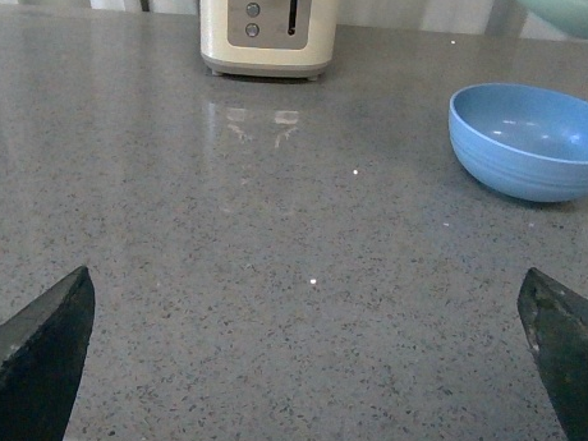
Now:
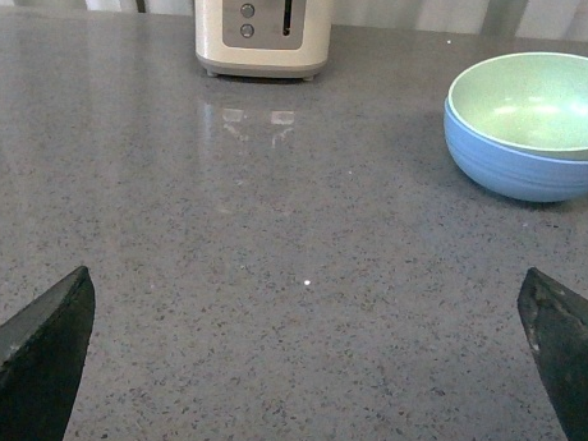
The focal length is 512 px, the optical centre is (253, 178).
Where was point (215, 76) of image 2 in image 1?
[219, 75]
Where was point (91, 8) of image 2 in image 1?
[95, 7]
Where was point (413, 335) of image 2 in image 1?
[419, 334]
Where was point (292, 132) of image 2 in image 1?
[296, 131]
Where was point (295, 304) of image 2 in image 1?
[302, 303]
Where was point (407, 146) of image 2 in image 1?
[411, 146]
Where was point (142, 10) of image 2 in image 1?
[146, 9]
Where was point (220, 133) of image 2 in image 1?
[225, 132]
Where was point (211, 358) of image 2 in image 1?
[218, 356]
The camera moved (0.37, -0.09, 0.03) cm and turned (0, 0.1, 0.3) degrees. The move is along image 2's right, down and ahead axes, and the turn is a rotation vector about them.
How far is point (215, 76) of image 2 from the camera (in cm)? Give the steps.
Same point in image 1: (219, 75)
Lens distortion: small
Without the rotation = (219, 75) rotated by (0, -0.1, -0.3) degrees = (218, 75)
Shift in x = 218 - 215 = 3 px, too small to triangulate
Depth by eye ~ 60.5 cm
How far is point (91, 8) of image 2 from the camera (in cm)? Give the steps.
Same point in image 1: (95, 7)
Lens distortion: small
Without the rotation = (95, 7) rotated by (0, -0.1, -0.3) degrees = (93, 8)
Shift in x = 93 - 91 = 2 px, too small to triangulate
Depth by eye ~ 82.4 cm
